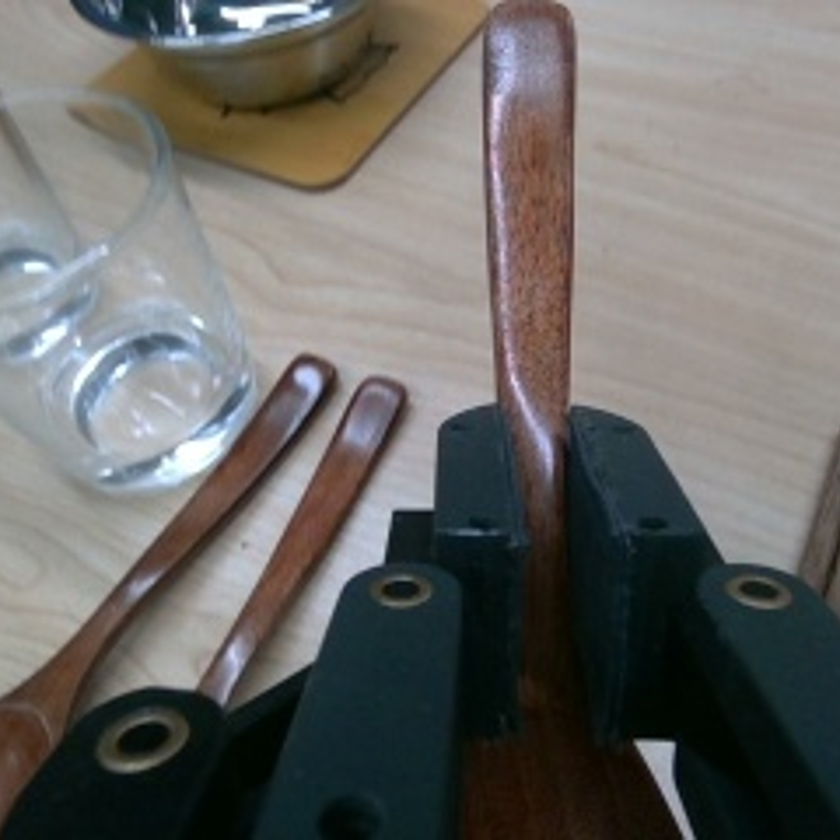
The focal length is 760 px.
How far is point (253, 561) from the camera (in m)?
0.204
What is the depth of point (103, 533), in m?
0.212
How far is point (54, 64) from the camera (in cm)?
34.8
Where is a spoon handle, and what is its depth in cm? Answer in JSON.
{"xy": [54, 691], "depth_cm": 17.7}
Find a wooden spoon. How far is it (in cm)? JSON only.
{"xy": [551, 785], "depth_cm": 7.8}
